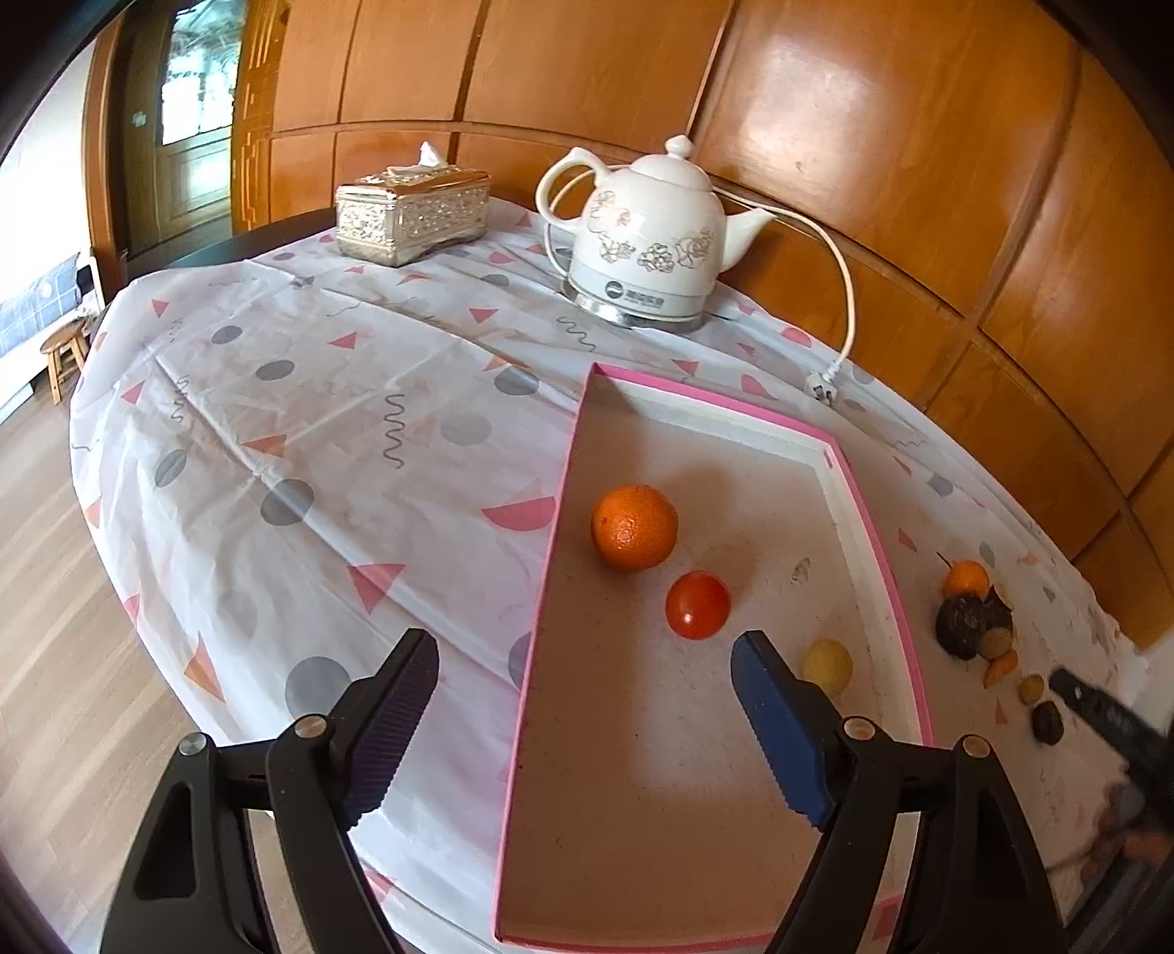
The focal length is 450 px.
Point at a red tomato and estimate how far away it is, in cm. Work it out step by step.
Pixel: (697, 605)
Edges: (673, 630), (721, 581)
Apparent size = √((721 - 673)² + (630 - 581)²) = 69 px
Actual size ≈ 2.9 cm
Distance from the camera = focal length · actual size / apparent size = 450 · 2.9 / 69 = 18.9 cm
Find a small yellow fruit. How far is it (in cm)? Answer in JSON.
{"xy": [827, 664], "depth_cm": 17.5}
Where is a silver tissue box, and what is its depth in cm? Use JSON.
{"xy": [411, 213], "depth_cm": 38.5}
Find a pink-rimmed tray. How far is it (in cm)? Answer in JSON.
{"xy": [877, 561], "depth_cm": 22.1}
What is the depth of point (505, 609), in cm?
18.6
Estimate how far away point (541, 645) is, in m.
0.175
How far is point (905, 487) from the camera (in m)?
0.328
